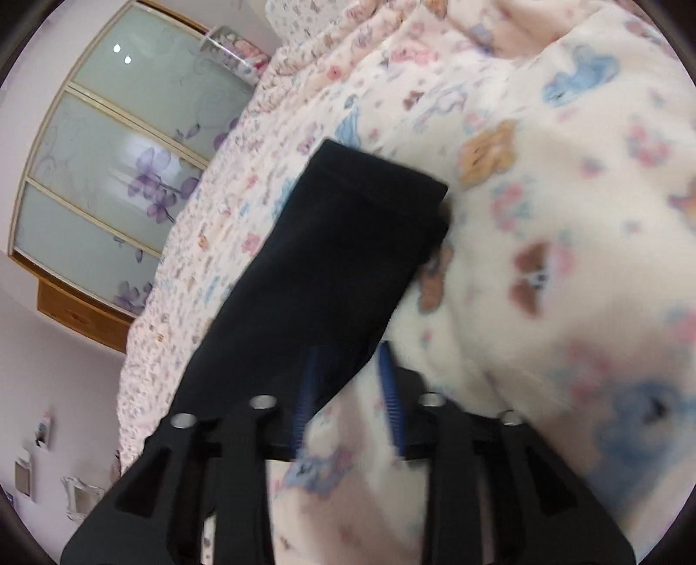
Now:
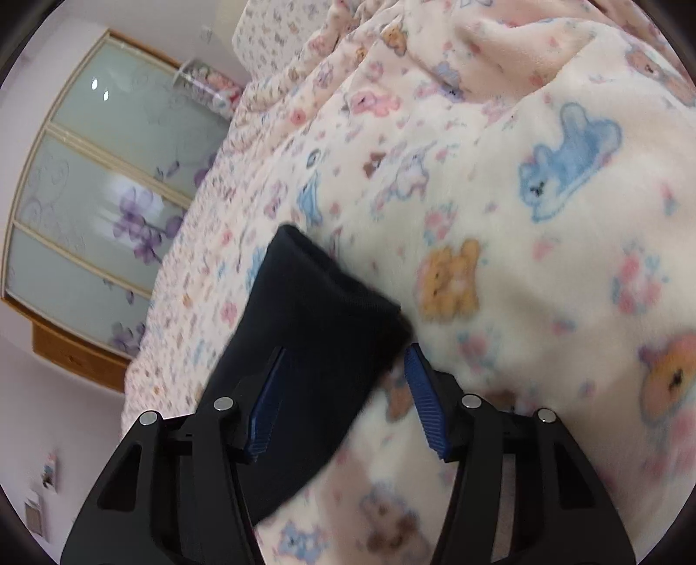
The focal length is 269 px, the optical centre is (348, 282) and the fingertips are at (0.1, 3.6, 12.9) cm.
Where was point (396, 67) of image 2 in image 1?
[436, 28]
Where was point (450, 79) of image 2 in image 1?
[485, 38]
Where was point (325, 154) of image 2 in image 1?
[365, 93]
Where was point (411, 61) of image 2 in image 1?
[450, 24]
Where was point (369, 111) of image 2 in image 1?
[410, 60]
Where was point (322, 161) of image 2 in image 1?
[360, 100]
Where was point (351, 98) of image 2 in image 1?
[392, 51]
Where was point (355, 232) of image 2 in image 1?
[397, 146]
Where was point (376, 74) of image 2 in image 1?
[417, 32]
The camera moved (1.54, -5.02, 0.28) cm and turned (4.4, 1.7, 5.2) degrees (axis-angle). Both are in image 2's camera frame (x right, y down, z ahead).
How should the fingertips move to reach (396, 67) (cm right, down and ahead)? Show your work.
In image 1: (436, 28)
Lens distortion: too large to triangulate
Estimated depth ≈ 17.9 cm
Right of the camera ≈ 4.3 cm
Down from the camera ≈ -19.1 cm
From the fingertips = (right, down, depth) − fingertips = (4.3, -19.1, 17.9) − (0.1, 3.6, 12.9) = (4.2, -22.7, 5.0) cm
Is that point where the fingertips would close? no
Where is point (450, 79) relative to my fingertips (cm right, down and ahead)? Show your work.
In image 1: (485, 38)
Lens distortion: too large to triangulate
Estimated depth ≈ 14.1 cm
Right of the camera ≈ 7.3 cm
Down from the camera ≈ -14.5 cm
From the fingertips = (right, down, depth) − fingertips = (7.3, -14.5, 14.1) − (0.1, 3.6, 12.9) = (7.2, -18.1, 1.2) cm
Is that point where the fingertips would close? no
